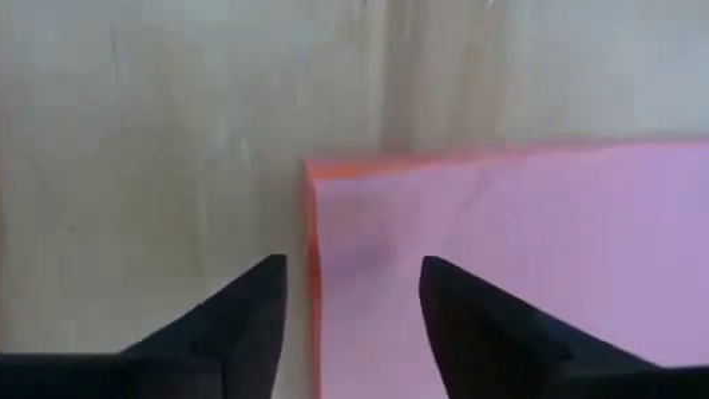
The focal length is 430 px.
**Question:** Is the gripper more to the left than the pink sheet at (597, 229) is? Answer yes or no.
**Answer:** yes

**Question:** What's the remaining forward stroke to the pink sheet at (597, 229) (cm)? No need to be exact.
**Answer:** 3 centimetres

